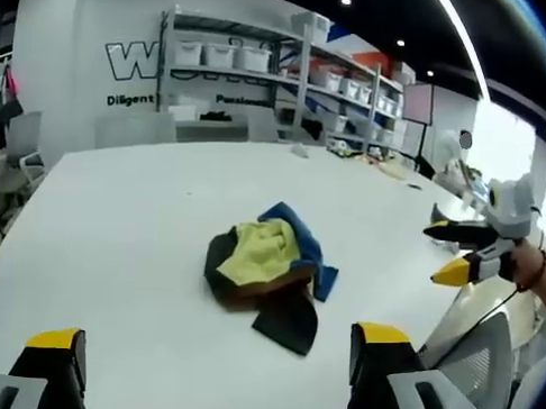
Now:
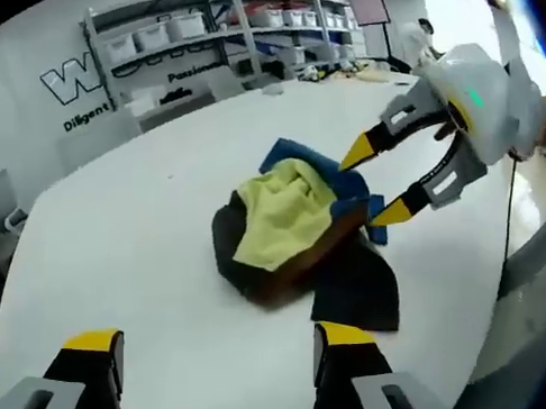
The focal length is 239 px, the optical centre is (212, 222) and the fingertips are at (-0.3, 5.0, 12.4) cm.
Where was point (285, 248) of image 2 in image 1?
[252, 275]
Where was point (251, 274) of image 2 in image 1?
[224, 282]
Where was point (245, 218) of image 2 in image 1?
[235, 247]
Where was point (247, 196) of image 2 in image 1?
[241, 233]
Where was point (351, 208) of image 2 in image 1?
[303, 266]
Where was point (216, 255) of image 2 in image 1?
[206, 262]
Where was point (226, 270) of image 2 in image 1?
[209, 273]
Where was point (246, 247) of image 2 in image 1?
[228, 265]
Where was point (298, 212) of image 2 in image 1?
[270, 257]
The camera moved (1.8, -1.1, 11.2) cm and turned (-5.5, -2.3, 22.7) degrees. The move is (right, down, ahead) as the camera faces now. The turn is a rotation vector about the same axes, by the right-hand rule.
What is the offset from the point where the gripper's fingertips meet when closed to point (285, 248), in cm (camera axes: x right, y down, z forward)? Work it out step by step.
Match in image 1: (252, 275)
Lens distortion: small
Corrected for the turn = (252, 275) rotated by (5.5, 2.3, -22.7) degrees = (274, 231)
Disparity in y = 231 − 248 = -17 px
Pixels from centre = 231 − 222 = 9 px
Depth = (focal length × move down − pixels from centre × move ahead) / disparity = (239 × (-1.1) − 9 × 11.2) / (-17) = (-262.9 − 100.8) / (-17) = -363.7 / (-17) = 21.4 cm
Right of the camera ≈ 6.9 cm
Down from the camera ≈ 2.5 cm
From the fingertips = (right, down, depth) − fingertips = (6.9, 2.5, 21.4) − (-0.3, 5.0, 12.4) = (7.2, -2.5, 9.0) cm
Between the fingers? no
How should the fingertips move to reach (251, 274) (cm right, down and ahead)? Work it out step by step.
Match in image 1: (224, 282)
Lens distortion: small
Corrected for the turn = (224, 282) rotated by (5.5, 2.3, -22.7) degrees = (251, 248)
Disparity in y = 248 − 274 = -26 px
Pixels from centre = 248 − 222 = 26 px
Depth = (focal length × move down − pixels from centre × move ahead) / disparity = (239 × (-1.1) − 26 × 11.2) / (-26) = (-262.9 − 291.2) / (-26) = -554.1 / (-26) = 21.3 cm
Right of the camera ≈ 3.6 cm
Down from the camera ≈ 4.8 cm
From the fingertips = (right, down, depth) − fingertips = (3.6, 4.8, 21.3) − (-0.3, 5.0, 12.4) = (3.9, -0.2, 8.9) cm
Between the fingers? no
